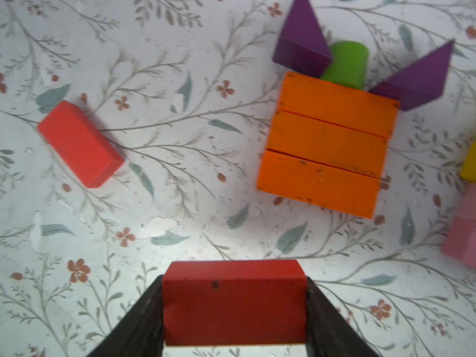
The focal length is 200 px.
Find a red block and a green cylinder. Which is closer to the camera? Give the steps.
Red block: at (234, 301), depth ≈ 8.3 cm
Green cylinder: at (348, 65), depth ≈ 15.1 cm
Compare the depths: 8.3 < 15.1
Closer: red block
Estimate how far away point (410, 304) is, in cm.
16.0
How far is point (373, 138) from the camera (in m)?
0.151
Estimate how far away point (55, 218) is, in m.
0.166
